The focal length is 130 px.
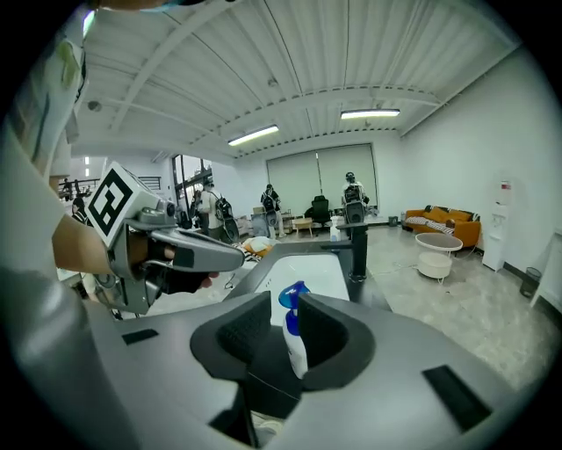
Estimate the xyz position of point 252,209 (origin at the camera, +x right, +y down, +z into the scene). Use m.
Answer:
(-1.164, -0.647, 4.770)

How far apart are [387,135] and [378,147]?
530 mm

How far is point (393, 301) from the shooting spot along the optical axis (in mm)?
1019

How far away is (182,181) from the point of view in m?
4.874

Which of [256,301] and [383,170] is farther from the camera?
[383,170]

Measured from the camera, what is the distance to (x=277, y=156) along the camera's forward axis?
412.2cm

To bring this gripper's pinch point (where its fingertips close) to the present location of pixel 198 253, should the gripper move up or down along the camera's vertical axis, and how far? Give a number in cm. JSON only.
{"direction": "up", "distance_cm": 2.7}

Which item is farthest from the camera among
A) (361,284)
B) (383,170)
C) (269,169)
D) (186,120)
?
(269,169)

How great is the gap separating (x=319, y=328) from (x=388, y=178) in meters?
4.766

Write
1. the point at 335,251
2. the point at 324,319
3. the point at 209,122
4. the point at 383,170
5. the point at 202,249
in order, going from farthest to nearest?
the point at 383,170, the point at 209,122, the point at 335,251, the point at 202,249, the point at 324,319

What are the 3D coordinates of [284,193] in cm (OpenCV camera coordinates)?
(-0.6, -114.0, 444.6)

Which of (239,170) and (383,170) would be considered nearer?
(383,170)

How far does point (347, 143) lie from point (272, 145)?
237.2 cm

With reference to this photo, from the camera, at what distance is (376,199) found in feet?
12.137

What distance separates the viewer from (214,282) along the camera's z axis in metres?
2.058

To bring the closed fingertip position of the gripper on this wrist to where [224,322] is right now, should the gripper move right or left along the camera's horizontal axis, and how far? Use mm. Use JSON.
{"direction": "left", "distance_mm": 25}

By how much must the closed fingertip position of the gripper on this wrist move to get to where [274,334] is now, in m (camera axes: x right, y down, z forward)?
(-0.017, 0.205, 0.163)

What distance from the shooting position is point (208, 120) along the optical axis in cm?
207.4

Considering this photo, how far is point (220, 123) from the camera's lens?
2286 millimetres

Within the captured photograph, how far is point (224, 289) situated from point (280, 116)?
3.569 metres

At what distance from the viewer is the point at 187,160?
4.600 m

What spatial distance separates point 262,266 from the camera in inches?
24.78

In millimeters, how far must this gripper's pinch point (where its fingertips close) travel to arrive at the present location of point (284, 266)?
567

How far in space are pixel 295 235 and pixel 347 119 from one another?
350.4cm

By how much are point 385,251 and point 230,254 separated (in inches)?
108.08

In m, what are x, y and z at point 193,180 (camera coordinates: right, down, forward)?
(-3.817, -1.968, 4.809)
